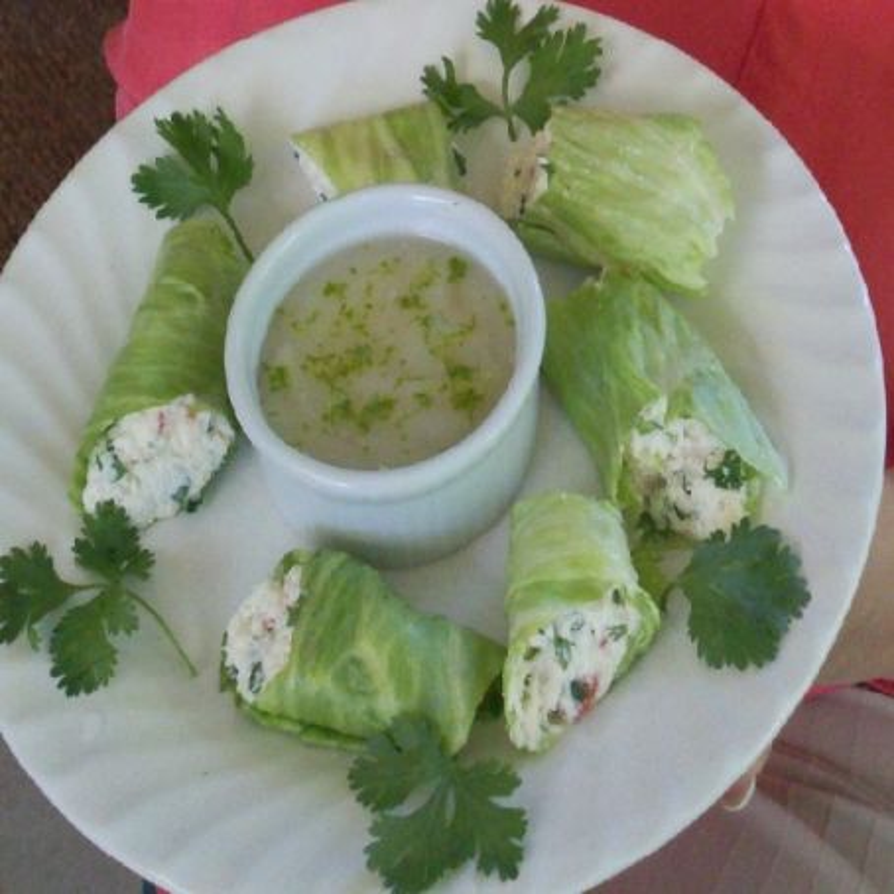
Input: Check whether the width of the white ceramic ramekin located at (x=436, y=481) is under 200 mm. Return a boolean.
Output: true
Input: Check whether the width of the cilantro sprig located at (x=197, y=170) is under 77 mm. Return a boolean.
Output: true
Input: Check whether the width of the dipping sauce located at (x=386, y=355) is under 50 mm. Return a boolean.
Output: false
